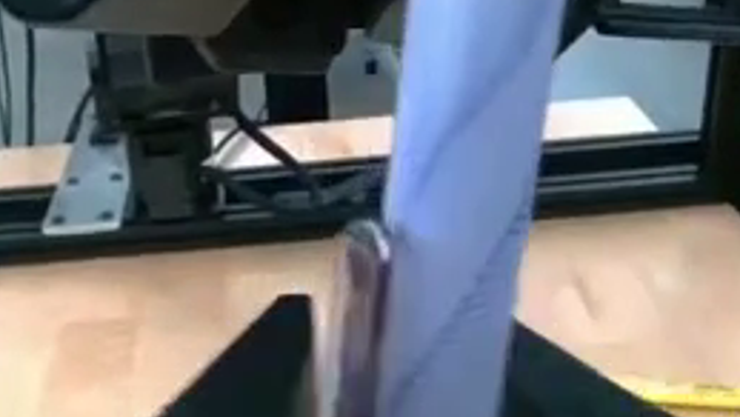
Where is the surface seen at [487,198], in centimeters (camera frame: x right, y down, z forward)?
(0.8, -0.1, 6.4)

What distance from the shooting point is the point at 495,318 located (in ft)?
0.219

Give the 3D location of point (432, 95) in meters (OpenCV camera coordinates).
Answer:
(0.004, -0.008, 0.063)

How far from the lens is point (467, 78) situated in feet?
0.204

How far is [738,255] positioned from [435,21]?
551 millimetres

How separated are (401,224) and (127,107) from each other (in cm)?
52.3

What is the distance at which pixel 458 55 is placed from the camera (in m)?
0.062

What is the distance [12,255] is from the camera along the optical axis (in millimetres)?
577

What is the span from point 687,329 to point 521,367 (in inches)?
17.77

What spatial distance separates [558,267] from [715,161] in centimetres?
13.6

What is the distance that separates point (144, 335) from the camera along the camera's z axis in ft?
1.690

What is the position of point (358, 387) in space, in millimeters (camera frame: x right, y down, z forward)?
(-1, 13, 66)

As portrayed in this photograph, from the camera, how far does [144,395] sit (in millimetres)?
472

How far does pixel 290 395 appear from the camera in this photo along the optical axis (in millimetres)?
79

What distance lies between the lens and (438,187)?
63mm

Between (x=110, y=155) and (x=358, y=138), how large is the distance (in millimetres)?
186

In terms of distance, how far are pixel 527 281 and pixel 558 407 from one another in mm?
480

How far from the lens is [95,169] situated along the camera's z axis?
25.10 inches
